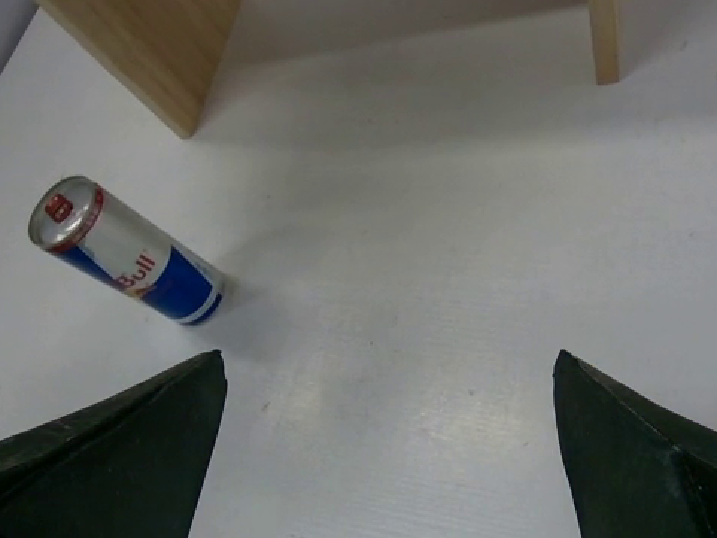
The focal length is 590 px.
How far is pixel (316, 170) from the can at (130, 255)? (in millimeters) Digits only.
164
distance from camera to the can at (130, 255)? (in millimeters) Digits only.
395
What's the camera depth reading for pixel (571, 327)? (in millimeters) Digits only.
339
